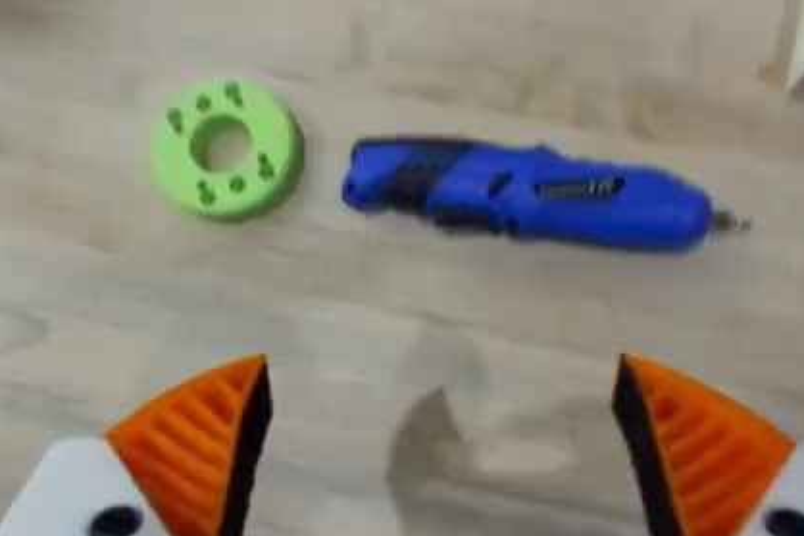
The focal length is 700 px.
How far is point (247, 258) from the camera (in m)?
0.43
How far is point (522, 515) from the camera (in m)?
0.40
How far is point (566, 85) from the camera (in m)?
0.43
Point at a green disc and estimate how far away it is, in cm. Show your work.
Position in the image: (231, 193)
Opposite edges: (152, 150), (301, 150)
Size in pixels = 301 − 152 = 149 px
True size ≈ 9.0 cm
Depth = focal length × true size ÷ size in pixels = 700 × 9.0 ÷ 149 = 42.3 cm
